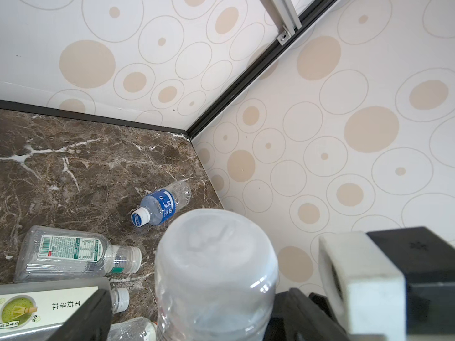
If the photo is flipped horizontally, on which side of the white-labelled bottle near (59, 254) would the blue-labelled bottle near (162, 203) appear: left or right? left
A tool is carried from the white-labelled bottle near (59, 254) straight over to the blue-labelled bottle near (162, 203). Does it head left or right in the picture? right
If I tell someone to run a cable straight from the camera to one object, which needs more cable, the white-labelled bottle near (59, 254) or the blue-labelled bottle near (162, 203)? the blue-labelled bottle
